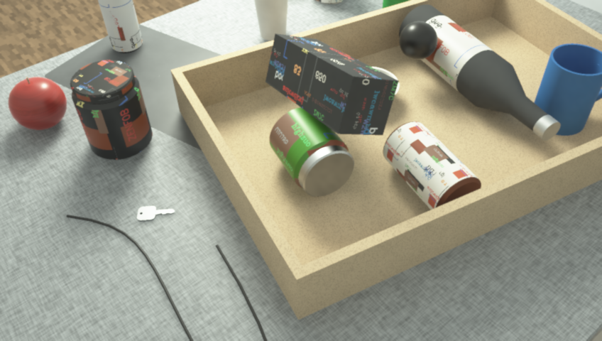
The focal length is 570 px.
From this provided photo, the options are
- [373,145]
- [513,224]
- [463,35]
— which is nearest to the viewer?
[513,224]

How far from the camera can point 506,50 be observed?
3.145 feet

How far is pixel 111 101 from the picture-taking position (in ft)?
2.376

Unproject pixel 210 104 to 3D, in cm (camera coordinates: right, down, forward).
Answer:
(-13.8, -10.0, 86.9)

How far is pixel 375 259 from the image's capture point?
60.5 centimetres

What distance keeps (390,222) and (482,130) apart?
225mm

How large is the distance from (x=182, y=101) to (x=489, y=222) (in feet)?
1.462

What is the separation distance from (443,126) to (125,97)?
0.441 meters

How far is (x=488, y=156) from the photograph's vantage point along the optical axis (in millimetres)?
778

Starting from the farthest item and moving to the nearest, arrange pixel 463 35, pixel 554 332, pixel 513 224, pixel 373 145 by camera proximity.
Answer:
pixel 463 35
pixel 373 145
pixel 513 224
pixel 554 332

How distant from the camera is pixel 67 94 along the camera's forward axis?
2.953ft

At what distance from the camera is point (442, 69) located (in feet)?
2.825

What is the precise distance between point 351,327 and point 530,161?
0.353 metres

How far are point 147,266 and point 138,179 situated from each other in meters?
0.147

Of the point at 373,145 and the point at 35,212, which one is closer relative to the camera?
the point at 35,212

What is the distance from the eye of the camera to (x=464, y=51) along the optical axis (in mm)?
832

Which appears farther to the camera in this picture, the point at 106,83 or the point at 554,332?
the point at 106,83

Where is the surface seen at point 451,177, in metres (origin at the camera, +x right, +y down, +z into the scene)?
(0.174, 0.008, 0.662)

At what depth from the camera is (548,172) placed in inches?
26.06

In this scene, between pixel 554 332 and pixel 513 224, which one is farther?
pixel 513 224

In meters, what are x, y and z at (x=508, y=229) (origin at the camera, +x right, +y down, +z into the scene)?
(0.252, 0.071, 0.692)

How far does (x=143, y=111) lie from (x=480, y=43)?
19.51 inches

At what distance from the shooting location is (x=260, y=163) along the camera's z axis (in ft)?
2.548
